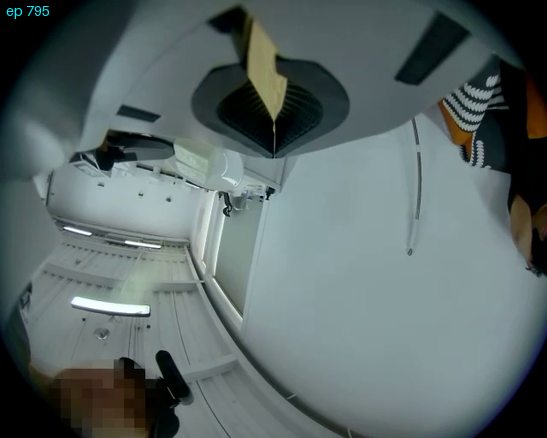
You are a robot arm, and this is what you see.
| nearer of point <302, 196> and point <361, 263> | point <361, 263> |
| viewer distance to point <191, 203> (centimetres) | 472.1 |
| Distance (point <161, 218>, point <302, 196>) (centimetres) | 544.8 |
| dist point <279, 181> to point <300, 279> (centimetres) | 87.5 |
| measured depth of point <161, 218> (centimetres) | 405.7 |
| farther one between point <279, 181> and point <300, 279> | point <279, 181> |
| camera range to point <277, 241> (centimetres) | 115.0 |
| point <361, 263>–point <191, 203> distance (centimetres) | 564.5 |
